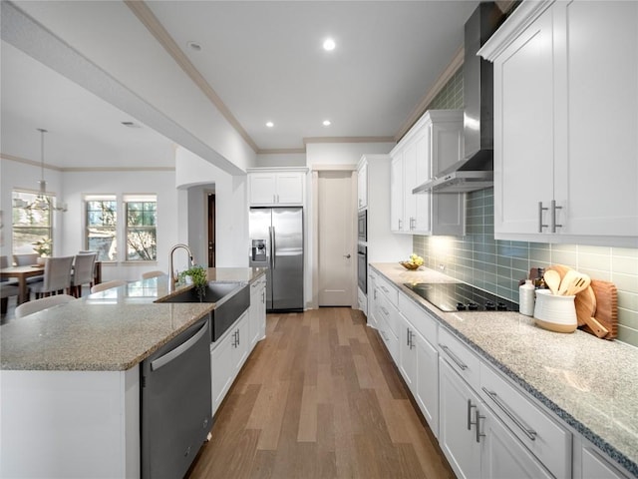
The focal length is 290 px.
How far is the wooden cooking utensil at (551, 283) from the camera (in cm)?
141.5
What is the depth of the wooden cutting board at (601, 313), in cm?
124.0
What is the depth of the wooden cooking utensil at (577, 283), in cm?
132.1
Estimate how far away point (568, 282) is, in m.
1.345
